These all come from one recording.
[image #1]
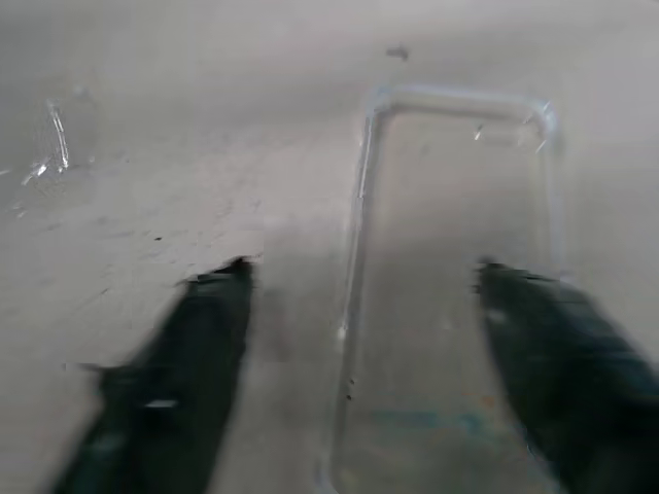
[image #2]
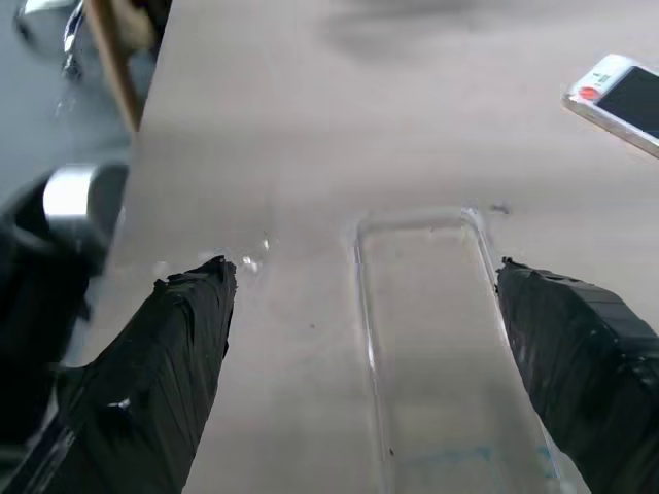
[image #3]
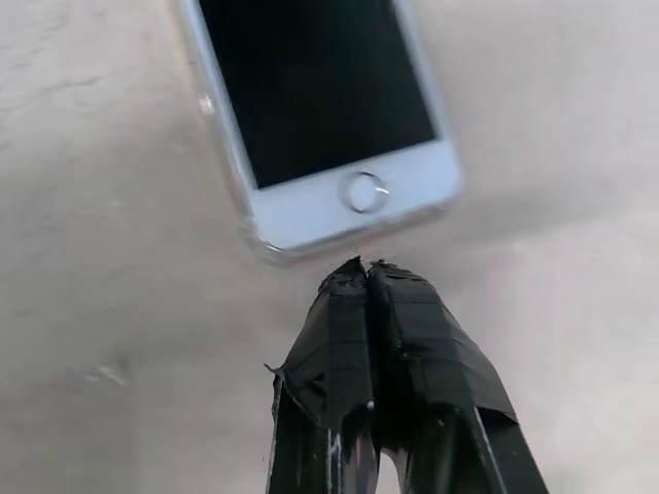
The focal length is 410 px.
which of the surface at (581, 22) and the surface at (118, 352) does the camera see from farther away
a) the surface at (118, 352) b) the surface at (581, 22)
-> b
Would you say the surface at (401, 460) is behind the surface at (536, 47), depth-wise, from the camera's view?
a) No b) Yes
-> a
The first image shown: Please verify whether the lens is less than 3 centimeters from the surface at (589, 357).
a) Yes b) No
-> b
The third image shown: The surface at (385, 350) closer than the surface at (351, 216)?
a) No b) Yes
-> b
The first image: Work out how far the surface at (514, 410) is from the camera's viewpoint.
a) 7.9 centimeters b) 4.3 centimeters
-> a
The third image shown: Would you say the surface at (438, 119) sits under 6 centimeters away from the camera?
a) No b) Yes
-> a
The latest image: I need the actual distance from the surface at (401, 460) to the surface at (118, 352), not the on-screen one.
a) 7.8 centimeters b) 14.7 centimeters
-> a
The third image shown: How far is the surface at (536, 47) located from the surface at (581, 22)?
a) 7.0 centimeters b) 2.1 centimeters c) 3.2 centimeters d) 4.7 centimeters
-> b
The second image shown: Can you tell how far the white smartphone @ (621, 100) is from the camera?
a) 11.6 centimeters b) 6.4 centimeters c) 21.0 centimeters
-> c
